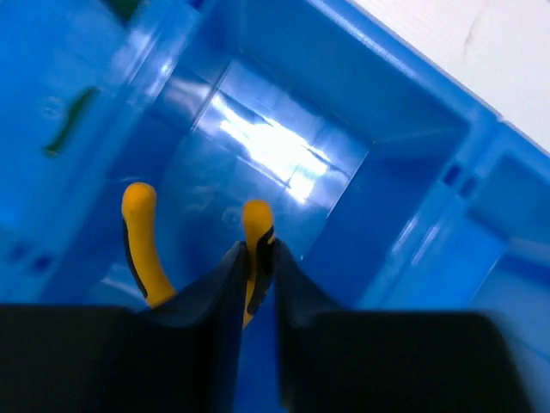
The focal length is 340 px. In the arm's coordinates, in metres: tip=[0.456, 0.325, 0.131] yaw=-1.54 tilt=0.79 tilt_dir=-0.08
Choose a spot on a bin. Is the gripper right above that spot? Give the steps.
Bin: pixel (409, 198)
Where the gripper would land: (261, 249)
Error right in the picture ≈ 0.080 m
Error up in the picture ≈ 0.021 m
Picture right, in the arm's axes = (cos(yaw), sin(yaw)) = (cos(-1.54), sin(-1.54)) = (0.031, -1.000)
Picture up, in the arm's axes = (-sin(yaw), cos(yaw)) = (1.000, 0.031)
Move = error right × picture right + error up × picture up = 0.080 × (0.031, -1.000) + 0.021 × (1.000, 0.031) = (0.023, -0.079) m
Goal = tip + move = (0.456, 0.325) + (0.023, -0.079) = (0.479, 0.246) m
Length of the move = √(0.023² + (-0.079)²) = 0.082 m
Lined up (within 0.02 m)? 0.082 ≥ 0.02, so no
